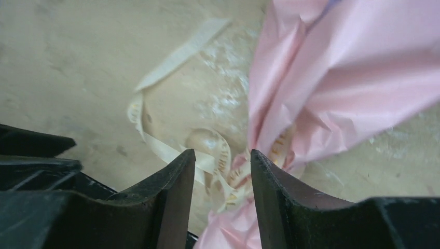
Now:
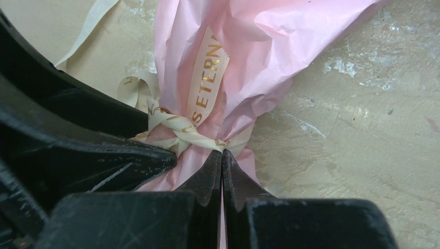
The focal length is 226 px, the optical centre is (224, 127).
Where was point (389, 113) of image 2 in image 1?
[397, 176]
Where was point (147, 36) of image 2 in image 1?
[214, 83]
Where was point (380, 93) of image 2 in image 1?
[391, 159]
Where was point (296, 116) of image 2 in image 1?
[322, 165]
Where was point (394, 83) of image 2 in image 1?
[404, 154]
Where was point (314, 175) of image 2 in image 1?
hidden
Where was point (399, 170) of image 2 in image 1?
hidden
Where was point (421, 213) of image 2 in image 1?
out of view
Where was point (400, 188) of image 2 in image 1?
hidden
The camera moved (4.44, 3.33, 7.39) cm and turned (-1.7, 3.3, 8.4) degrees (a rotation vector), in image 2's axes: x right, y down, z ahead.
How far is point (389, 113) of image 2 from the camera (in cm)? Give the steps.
In image 1: (397, 176)
Lens distortion: small
Without the rotation = (397, 176) rotated by (1.7, -3.3, -8.4) degrees = (381, 144)
Disparity in y = 144 - 113 = 31 px
Pixels from centre = 144 - 127 = 17 px
Depth = (focal length × move down - pixels from centre × move ahead) / disparity = (226 × 3.33 - 17 × 7.39) / 31 = (752.58 - 125.63) / 31 = 626.95 / 31 = 20.2 cm
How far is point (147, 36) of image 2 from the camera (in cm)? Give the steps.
In image 1: (214, 83)
Lens distortion: small
Without the rotation = (214, 83) rotated by (1.7, -3.3, -8.4) degrees = (194, 79)
Disparity in x = 194 - 147 = 47 px
Pixels from centre = 194 - 224 = -30 px
Depth = (focal length × move right - pixels from centre × move ahead) / disparity = (226 × 4.44 - (-30) × 7.39) / 47 = (1003.44 - (-221.7)) / 47 = 1225.14 / 47 = 26.1 cm
